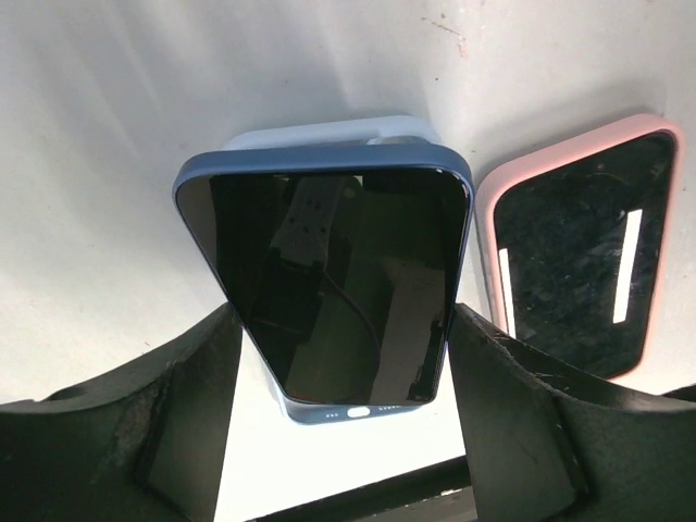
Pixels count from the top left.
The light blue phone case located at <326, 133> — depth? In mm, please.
The depth of the light blue phone case located at <326, 133> is 139 mm.

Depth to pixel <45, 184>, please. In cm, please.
The distance between the lens and pixel <45, 184> is 13.6 cm.

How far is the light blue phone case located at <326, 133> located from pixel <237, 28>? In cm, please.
The segment joining the light blue phone case located at <326, 133> and pixel <237, 28> has a length of 3.9 cm.

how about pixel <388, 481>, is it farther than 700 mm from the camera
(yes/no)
no

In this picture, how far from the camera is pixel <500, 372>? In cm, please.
Pixel <500, 372> sits 9.7 cm from the camera.

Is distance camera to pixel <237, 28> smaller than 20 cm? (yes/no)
yes

